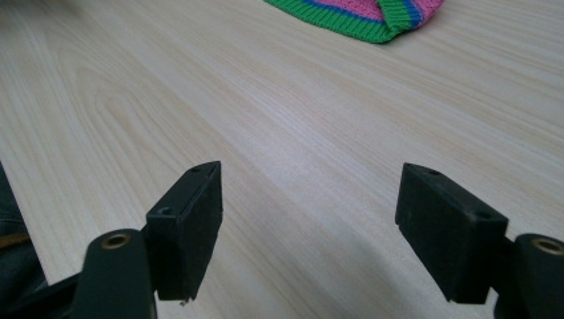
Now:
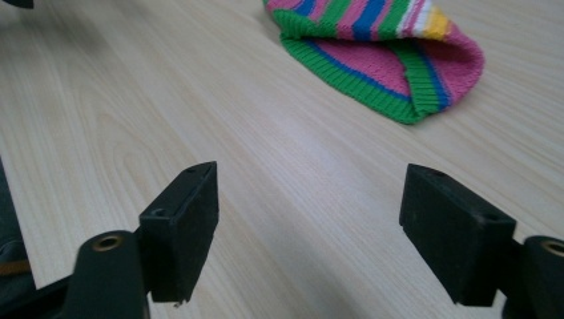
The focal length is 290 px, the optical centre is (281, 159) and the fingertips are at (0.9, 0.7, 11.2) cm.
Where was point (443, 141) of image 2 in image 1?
[420, 54]
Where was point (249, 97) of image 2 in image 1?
[227, 40]
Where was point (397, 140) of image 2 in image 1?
[374, 58]
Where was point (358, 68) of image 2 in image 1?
[331, 3]
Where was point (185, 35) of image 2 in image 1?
out of view
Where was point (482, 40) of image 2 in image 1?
out of view
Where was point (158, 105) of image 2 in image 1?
[137, 55]
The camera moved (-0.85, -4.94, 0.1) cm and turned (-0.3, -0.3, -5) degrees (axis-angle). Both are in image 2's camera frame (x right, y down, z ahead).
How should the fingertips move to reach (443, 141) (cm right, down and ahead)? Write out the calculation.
Match in image 1: (420, 54)
Lens distortion: small
With the camera's turn undone = (420, 54) rotated by (0.3, 0.3, 5) degrees = (431, 65)
Shift in y = 65 − 141 = -76 px
Pixels from centre = 65 − 159 = -94 px
Depth = (focal length × move down − pixels from centre × move ahead) ÷ shift = (290 × (-4.94) − (-94) × 0.1) ÷ (-76) = (-1432.6 − (-9.4)) ÷ (-76) = -1423.2 ÷ (-76) = 18.7 cm
Right of the camera = (x − centre x) × depth ÷ focal length = (443 − 281) × 18.7 ÷ 290 = 10.4 cm
Down from the camera = (y − centre y) × depth ÷ focal length = (141 − 159) × 18.7 ÷ 290 = -1.2 cm
From the fingertips = (right, down, depth) − fingertips = (10.4, -1.2, 18.7) − (0.9, 0.7, 11.2) = (9.5, -1.9, 7.5) cm
Would the fingertips close on that exact spot? no
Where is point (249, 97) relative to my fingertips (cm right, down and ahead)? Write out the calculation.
Match in image 1: (227, 40)
Lens distortion: small
With the camera's turn undone = (227, 40) rotated by (0.3, 0.3, 5) degrees = (239, 34)
Shift in y = 34 − 97 = -63 px
Pixels from centre = 34 − 159 = -125 px
Depth = (focal length × move down − pixels from centre × move ahead) ÷ shift = (290 × (-4.94) − (-125) × 0.1) ÷ (-63) = (-1432.6 − (-12.5)) ÷ (-63) = -1420.1 ÷ (-63) = 22.5 cm
Right of the camera = (x − centre x) × depth ÷ focal length = (249 − 281) × 22.5 ÷ 290 = -2.5 cm
Down from the camera = (y − centre y) × depth ÷ focal length = (97 − 159) × 22.5 ÷ 290 = -4.8 cm
From the fingertips = (right, down, depth) − fingertips = (-2.5, -4.8, 22.5) − (0.9, 0.7, 11.2) = (-3.4, -5.5, 11.3) cm
Would the fingertips close on that exact spot? no
